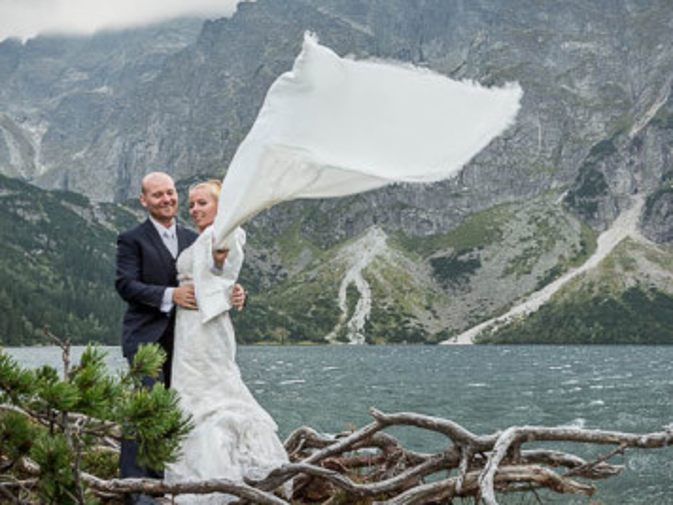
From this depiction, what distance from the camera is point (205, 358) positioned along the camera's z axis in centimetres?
618

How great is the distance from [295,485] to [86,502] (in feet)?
14.5

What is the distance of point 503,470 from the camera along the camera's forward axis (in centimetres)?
564

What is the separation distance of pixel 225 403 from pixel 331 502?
5.39 feet

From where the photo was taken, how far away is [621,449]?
5.37 meters

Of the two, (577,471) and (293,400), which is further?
(293,400)

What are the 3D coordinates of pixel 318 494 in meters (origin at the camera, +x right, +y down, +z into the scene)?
(-0.21, 2.79, 7.05)

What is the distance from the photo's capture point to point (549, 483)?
221 inches

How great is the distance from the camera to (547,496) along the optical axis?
1340 cm

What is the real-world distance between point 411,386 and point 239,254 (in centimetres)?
5073

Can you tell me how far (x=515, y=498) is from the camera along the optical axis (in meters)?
11.4

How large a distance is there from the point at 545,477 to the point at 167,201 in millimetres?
4582

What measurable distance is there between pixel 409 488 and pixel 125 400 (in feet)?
13.0

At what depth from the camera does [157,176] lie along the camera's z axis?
6.60 metres

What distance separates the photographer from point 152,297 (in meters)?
6.12

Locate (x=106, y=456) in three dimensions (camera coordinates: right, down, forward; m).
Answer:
(-3.10, 2.76, 8.28)

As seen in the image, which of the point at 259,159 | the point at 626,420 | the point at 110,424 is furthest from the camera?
the point at 626,420

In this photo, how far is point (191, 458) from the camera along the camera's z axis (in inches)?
228

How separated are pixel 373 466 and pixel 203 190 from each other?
3.83 m

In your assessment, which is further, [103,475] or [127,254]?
[103,475]

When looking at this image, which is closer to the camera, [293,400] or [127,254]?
[127,254]

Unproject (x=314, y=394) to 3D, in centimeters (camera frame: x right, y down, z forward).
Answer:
(-164, 1071, 4635)

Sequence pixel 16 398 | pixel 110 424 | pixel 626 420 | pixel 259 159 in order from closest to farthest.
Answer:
1. pixel 16 398
2. pixel 110 424
3. pixel 259 159
4. pixel 626 420
